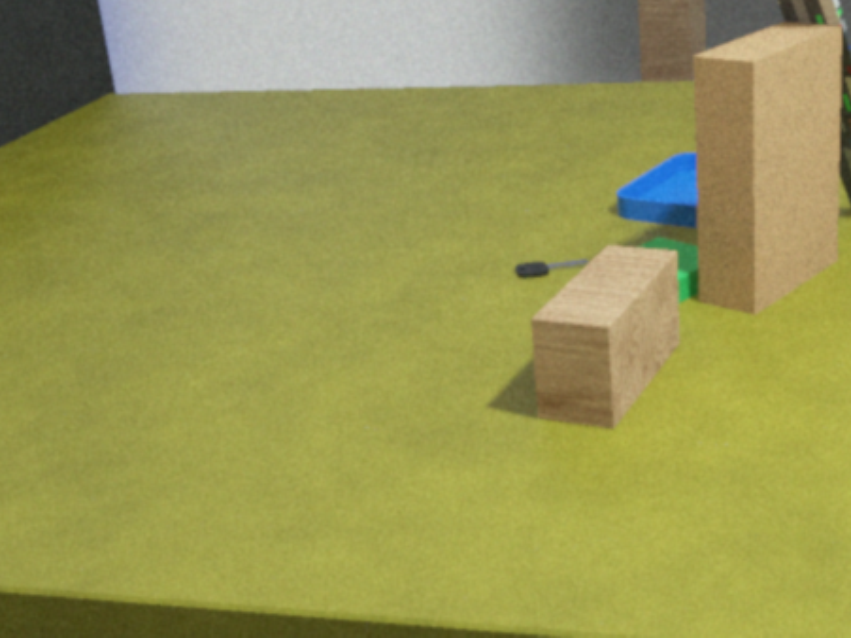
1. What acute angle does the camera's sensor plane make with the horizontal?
67°
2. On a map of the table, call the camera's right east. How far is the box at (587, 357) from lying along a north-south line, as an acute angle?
30°
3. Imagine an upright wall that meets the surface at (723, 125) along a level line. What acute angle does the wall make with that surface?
0°
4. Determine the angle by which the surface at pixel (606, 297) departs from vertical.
90°
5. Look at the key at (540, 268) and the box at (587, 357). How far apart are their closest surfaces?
11.7 cm
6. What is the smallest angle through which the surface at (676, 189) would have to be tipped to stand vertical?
90°
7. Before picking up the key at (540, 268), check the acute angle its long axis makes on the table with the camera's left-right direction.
6°
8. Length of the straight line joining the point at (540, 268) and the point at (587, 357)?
23.6 cm
